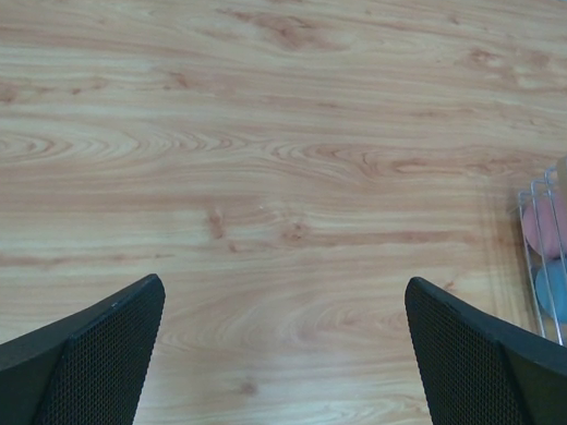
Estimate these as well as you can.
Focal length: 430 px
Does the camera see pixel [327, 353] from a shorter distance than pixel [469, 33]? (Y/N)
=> Y.
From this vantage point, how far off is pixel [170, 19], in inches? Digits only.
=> 20.8
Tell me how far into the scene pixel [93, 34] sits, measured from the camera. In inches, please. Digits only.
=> 19.5
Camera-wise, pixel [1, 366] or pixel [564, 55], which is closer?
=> pixel [1, 366]
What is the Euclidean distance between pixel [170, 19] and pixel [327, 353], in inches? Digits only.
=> 17.2
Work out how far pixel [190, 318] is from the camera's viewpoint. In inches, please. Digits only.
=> 16.5
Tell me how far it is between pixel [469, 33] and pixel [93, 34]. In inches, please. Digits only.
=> 21.3
